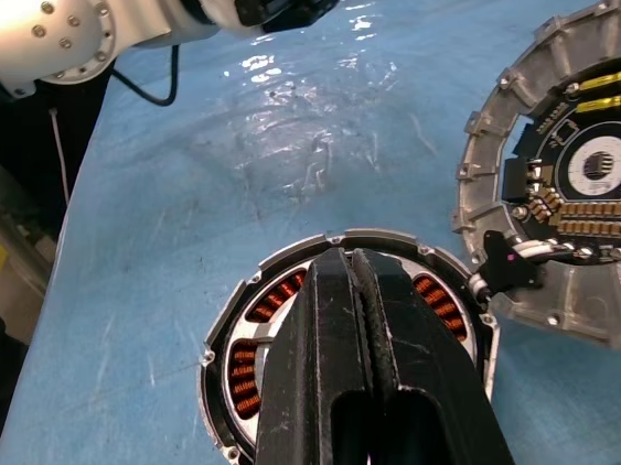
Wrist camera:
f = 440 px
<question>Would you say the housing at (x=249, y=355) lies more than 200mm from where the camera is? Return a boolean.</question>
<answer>False</answer>
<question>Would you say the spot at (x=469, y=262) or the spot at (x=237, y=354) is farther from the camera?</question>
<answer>The spot at (x=469, y=262)</answer>
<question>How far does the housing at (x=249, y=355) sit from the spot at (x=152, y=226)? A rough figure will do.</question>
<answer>About 151mm</answer>
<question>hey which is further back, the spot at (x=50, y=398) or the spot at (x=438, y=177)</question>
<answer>The spot at (x=438, y=177)</answer>
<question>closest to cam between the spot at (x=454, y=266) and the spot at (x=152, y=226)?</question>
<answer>The spot at (x=454, y=266)</answer>
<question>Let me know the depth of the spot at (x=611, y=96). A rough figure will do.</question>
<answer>About 115mm</answer>
